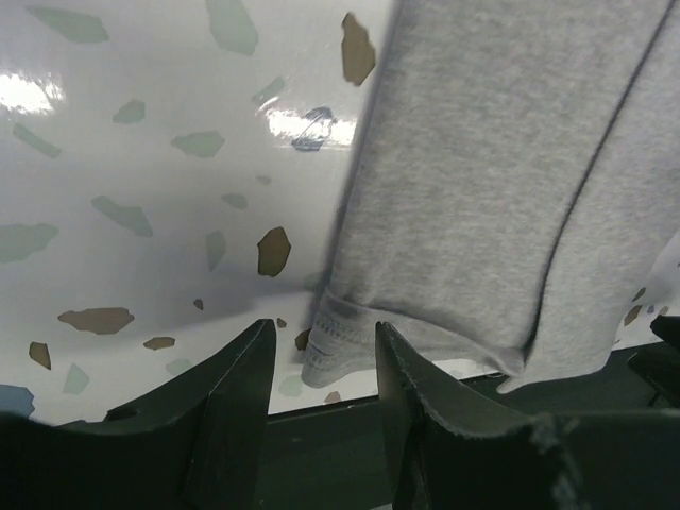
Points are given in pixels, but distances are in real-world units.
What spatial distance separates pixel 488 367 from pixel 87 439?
241 mm

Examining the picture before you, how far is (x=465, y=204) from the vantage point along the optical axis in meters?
0.167

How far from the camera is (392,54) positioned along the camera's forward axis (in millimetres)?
126

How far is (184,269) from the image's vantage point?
5.44 inches

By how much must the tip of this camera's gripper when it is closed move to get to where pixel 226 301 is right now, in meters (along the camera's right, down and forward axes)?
(-0.036, -0.009, 0.004)

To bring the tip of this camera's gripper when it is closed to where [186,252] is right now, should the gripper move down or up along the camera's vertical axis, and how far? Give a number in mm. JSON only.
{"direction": "up", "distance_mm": 26}

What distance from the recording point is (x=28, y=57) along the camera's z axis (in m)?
0.094

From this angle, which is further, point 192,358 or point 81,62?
point 192,358

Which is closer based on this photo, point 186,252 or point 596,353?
point 186,252

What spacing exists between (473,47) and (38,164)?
0.434ft

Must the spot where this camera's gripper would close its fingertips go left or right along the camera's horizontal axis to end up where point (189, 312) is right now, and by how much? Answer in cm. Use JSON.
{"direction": "left", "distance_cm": 4.8}

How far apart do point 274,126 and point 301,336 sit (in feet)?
0.294

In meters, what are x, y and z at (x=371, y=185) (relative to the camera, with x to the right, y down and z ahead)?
(0.009, -0.026, 0.147)

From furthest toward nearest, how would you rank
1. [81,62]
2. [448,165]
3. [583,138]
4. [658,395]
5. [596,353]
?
[658,395] > [596,353] > [583,138] > [448,165] > [81,62]

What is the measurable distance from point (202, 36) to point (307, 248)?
0.246 ft

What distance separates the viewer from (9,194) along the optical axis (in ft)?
0.351

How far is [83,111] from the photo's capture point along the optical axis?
0.104 m

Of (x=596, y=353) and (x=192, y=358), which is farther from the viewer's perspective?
(x=596, y=353)

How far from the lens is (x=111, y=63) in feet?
0.330

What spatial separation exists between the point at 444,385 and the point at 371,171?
0.269 ft

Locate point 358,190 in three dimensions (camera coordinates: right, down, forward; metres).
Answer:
(0.004, -0.024, 0.147)

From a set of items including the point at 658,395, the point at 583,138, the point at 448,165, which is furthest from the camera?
the point at 658,395

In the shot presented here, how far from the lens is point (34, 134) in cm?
10.2

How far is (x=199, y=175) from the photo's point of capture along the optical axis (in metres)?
0.123

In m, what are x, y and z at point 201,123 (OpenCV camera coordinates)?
(-0.041, -0.038, 0.116)

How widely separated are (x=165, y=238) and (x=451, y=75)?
107mm

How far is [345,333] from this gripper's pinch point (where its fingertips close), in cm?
2.2
